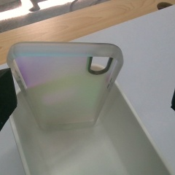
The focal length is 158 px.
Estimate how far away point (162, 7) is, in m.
0.401
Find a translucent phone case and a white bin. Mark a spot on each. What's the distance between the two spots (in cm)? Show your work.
Translucent phone case: pixel (64, 90), depth ≈ 14.2 cm
White bin: pixel (133, 120), depth ≈ 14.0 cm
Gap across the image ≈ 6.6 cm
Depth gap = 14.2 - 14.0 = 0.2 cm
Distance = sqrt(gap across the image^2 + depth gap^2) = sqrt(6.6^2 + 0.2^2) = 6.6 cm
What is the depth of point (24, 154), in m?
0.113
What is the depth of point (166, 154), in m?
0.208
